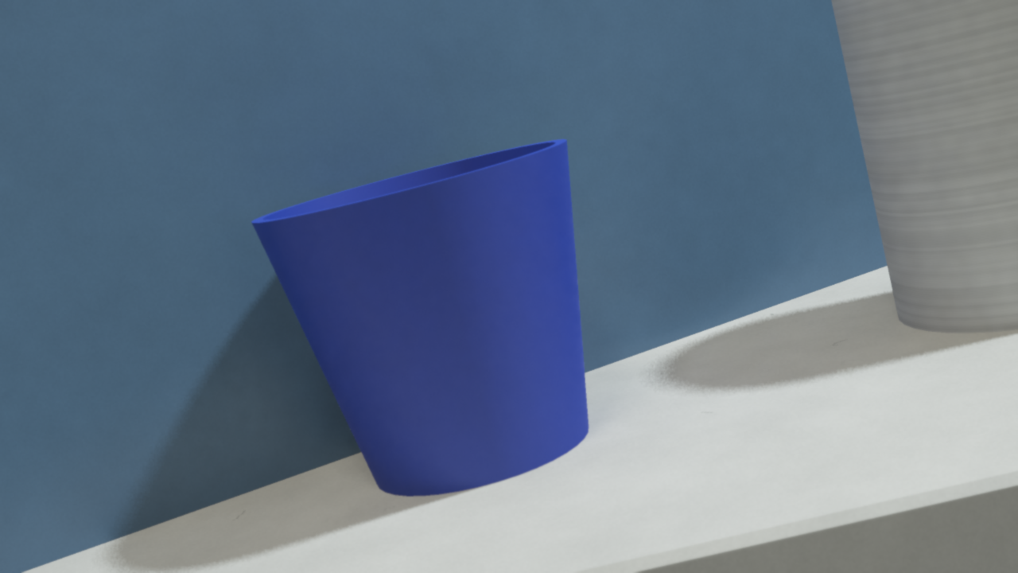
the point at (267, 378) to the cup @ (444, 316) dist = 0.089 meters
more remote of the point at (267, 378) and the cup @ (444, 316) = the point at (267, 378)
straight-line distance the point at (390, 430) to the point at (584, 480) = 0.052 meters
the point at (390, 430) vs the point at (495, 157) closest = the point at (390, 430)
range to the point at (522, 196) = 0.305 meters
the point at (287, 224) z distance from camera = 0.305 meters
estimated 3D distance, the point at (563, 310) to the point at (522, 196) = 0.034 meters
